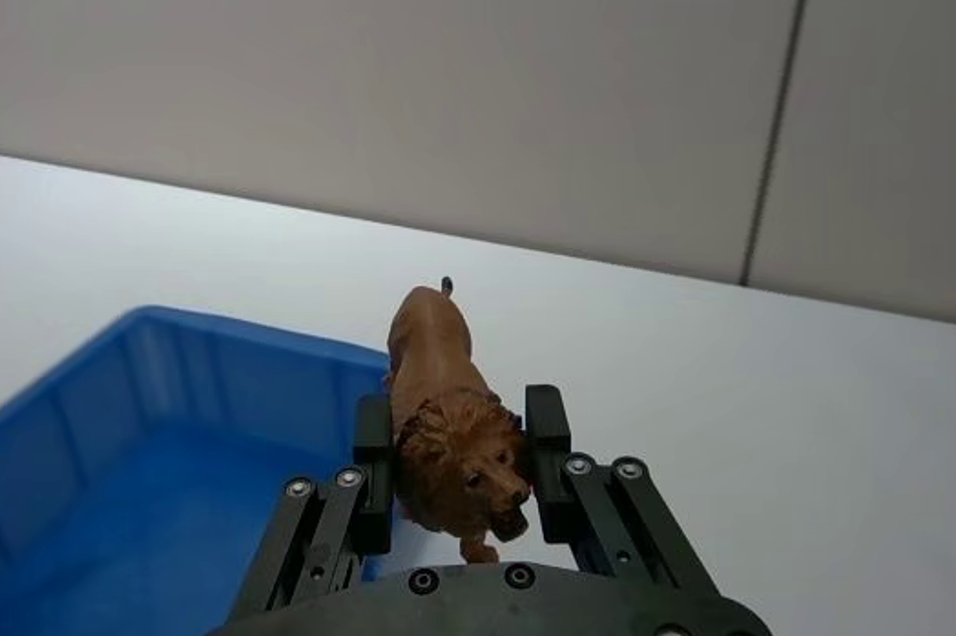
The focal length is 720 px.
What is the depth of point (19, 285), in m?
0.542
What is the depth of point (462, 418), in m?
0.151
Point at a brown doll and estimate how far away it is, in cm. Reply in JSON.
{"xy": [438, 365], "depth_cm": 16.4}
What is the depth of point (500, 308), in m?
0.507
